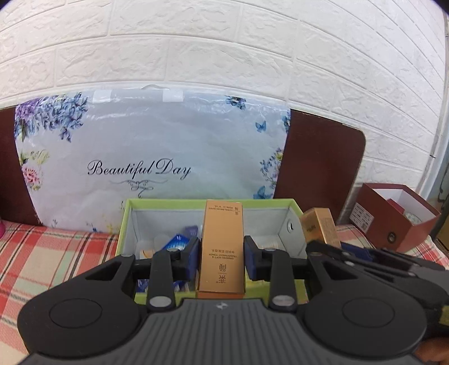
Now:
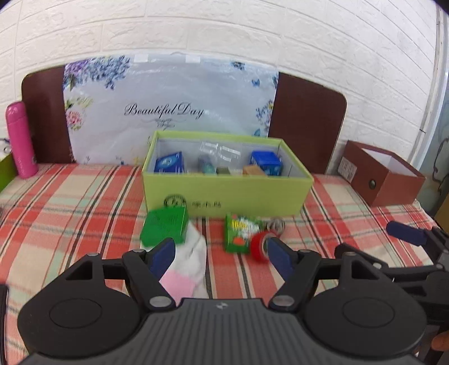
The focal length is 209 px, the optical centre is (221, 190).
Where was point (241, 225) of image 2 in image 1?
hidden
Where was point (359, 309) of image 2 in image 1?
on the gripper
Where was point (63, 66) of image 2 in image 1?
[14, 108]
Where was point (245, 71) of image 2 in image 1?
[246, 110]
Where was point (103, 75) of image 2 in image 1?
[56, 121]
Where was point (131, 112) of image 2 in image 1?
[96, 171]
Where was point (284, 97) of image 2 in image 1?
[296, 142]
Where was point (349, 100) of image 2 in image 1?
[367, 136]
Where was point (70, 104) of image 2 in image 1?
[24, 159]
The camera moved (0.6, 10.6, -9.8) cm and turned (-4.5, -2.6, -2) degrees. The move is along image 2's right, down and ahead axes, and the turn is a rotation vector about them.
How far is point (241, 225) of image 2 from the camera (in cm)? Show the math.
Same point in image 1: hidden, so can't triangulate
Depth ≈ 32.1 cm
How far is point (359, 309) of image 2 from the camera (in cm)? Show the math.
Same point in image 1: it moves with the camera, so can't triangulate
Depth ≈ 4.7 cm
